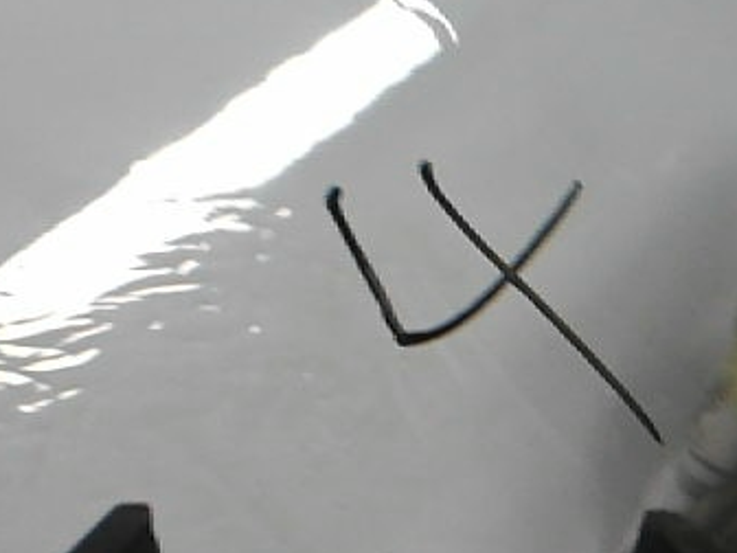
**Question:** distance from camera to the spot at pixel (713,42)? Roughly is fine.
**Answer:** Close to 32 centimetres.

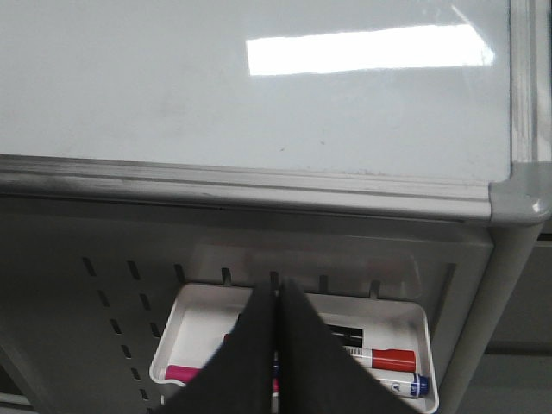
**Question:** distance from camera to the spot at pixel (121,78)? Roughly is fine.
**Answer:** Close to 25 centimetres.

